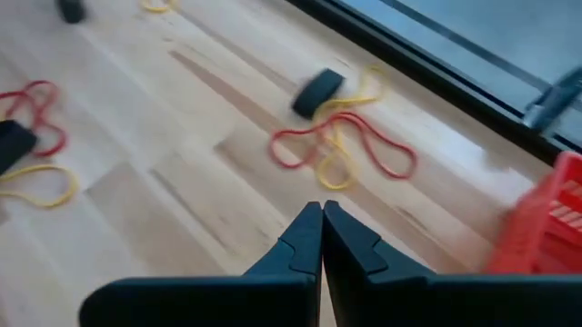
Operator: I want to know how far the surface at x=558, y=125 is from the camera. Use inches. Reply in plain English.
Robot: Relative to the camera, the surface at x=558, y=125 sits at a depth of 9.4in.
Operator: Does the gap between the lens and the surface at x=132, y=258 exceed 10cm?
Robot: yes
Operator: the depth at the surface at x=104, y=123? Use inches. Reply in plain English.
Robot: Seen from the camera, the surface at x=104, y=123 lies at a depth of 9.9in.
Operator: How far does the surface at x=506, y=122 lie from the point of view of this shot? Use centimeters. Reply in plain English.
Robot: The surface at x=506, y=122 sits 25.4cm from the camera.
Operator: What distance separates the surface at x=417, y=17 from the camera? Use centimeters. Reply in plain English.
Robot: From the viewpoint of this photo, the surface at x=417, y=17 is 156.5cm away.
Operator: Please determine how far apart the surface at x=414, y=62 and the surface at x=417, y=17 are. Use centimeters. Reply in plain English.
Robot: The estimated distance from the surface at x=417, y=17 to the surface at x=414, y=62 is 155.0cm.
